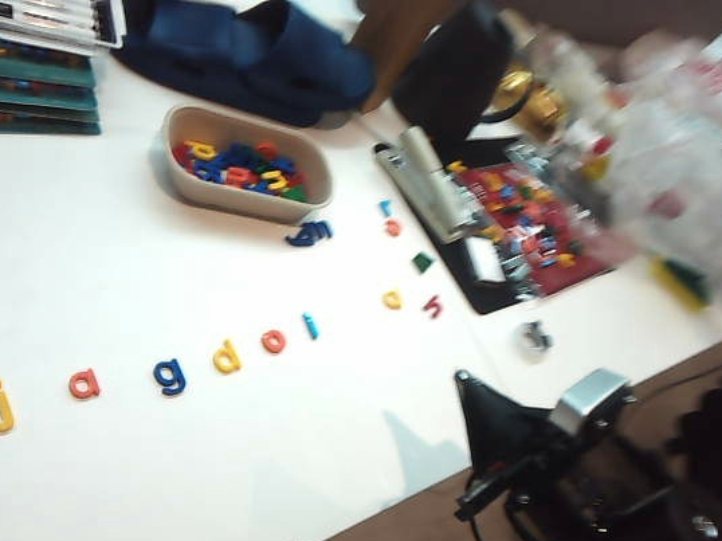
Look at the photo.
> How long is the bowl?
around 18.5 centimetres
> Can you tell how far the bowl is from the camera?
around 68.5 centimetres
